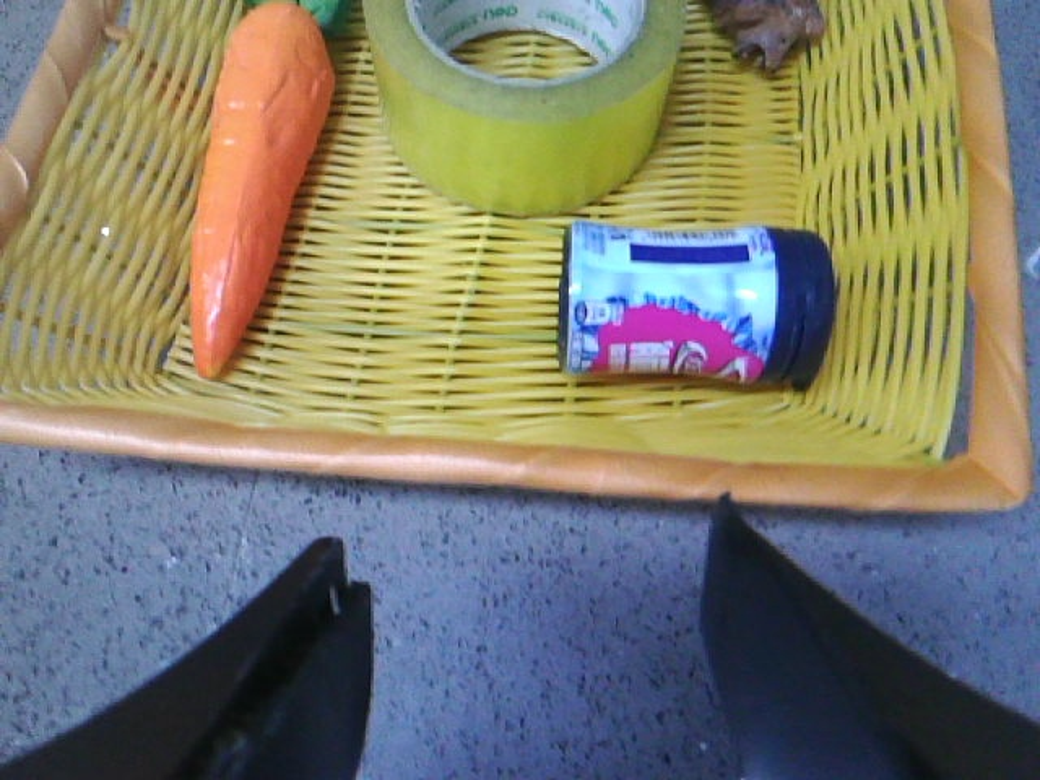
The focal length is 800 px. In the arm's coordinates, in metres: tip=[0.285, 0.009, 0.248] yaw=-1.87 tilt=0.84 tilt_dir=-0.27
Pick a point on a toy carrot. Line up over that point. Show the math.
Toy carrot: at (272, 98)
Where the gripper would land: (550, 694)
Offset right in the picture: about -0.090 m
Offset up in the picture: about 0.191 m
Picture right, in the arm's axes = (cos(yaw), sin(yaw)) = (cos(-1.87), sin(-1.87)) = (-0.295, -0.956)
Picture up, in the arm's axes = (-sin(yaw), cos(yaw)) = (0.956, -0.295)
Move = offset right * picture right + offset up * picture up = -0.090 * (-0.295, -0.956) + 0.191 * (0.956, -0.295) = (0.209, 0.030) m
Goal = tip + move = (0.285, 0.009) + (0.209, 0.030) = (0.494, 0.039) m
Length of the move = sqrt(0.209^2 + 0.030^2) = 0.211 m
Lined up to begin with (within 0.02 m)? 0.211 >= 0.02, so no
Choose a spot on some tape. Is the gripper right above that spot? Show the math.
Tape: at (522, 147)
Where the gripper would land: (550, 694)
Offset right in the picture: about -0.003 m
Offset up in the picture: about 0.161 m
Picture right, in the arm's axes = (cos(yaw), sin(yaw)) = (cos(-1.87), sin(-1.87)) = (-0.295, -0.956)
Picture up, in the arm's axes = (-sin(yaw), cos(yaw)) = (0.956, -0.295)
Move = offset right * picture right + offset up * picture up = -0.003 * (-0.295, -0.956) + 0.161 * (0.956, -0.295) = (0.155, -0.045) m
Goal = tip + move = (0.285, 0.009) + (0.155, -0.045) = (0.440, -0.036) m
Length of the move = sqrt(0.155^2 + (-0.045)^2) = 0.161 m
Lined up (within 0.02 m)? 0.161 >= 0.02, so no
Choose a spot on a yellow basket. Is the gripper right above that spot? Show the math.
Yellow basket: at (398, 356)
Where the gripper would land: (550, 694)
Offset right in the picture: about -0.048 m
Offset up in the picture: about 0.107 m
Picture right, in the arm's axes = (cos(yaw), sin(yaw)) = (cos(-1.87), sin(-1.87)) = (-0.295, -0.956)
Picture up, in the arm's axes = (-sin(yaw), cos(yaw)) = (0.956, -0.295)
Move = offset right * picture right + offset up * picture up = -0.048 * (-0.295, -0.956) + 0.107 * (0.956, -0.295) = (0.116, 0.014) m
Goal = tip + move = (0.285, 0.009) + (0.116, 0.014) = (0.401, 0.023) m
Length of the move = sqrt(0.116^2 + 0.014^2) = 0.117 m
Lined up (within 0.02 m)? 0.117 >= 0.02, so no
